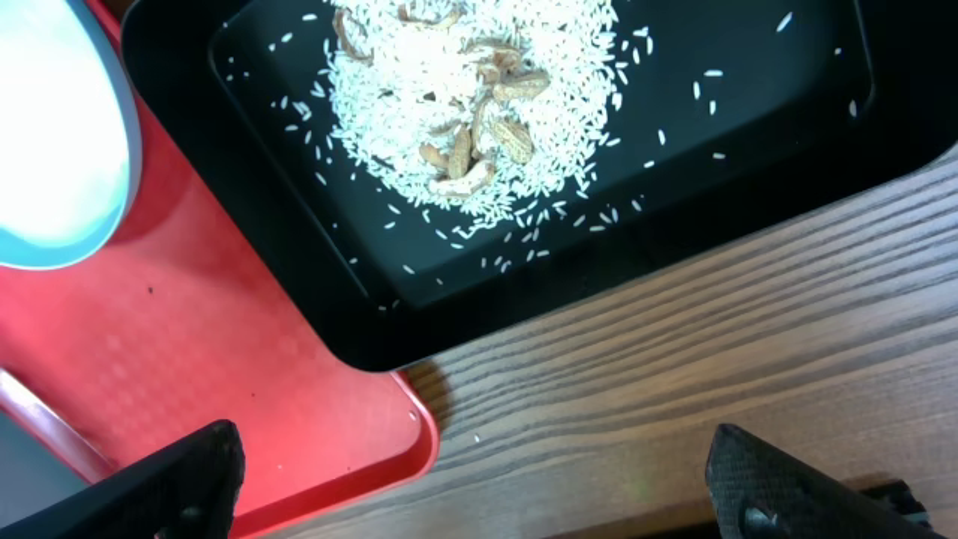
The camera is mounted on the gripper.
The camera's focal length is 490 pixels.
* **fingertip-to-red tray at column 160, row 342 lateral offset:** 206 millimeters to the left.
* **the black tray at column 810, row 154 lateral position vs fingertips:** 140 millimeters to the right.
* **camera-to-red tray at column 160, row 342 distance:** 314 millimeters.
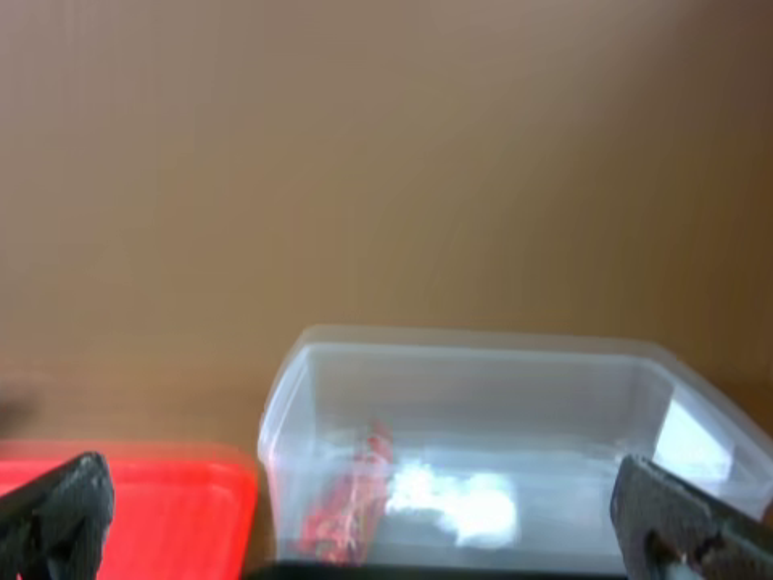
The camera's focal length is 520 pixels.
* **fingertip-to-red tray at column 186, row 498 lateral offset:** 145 millimeters to the left.
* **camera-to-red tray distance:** 422 millimeters.
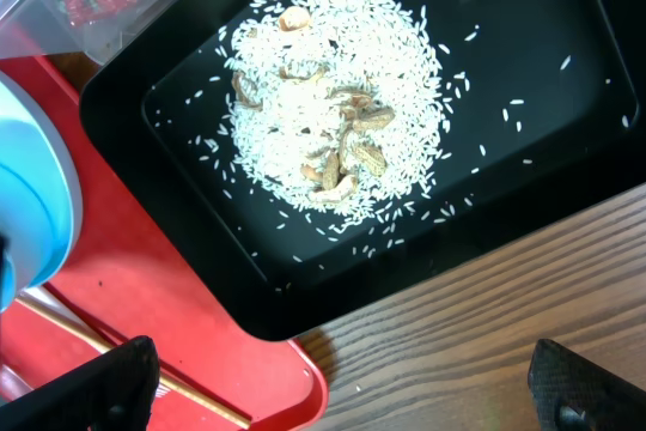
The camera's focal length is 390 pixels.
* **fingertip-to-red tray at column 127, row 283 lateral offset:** 171 millimeters to the left.
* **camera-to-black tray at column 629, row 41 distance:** 186 millimeters.
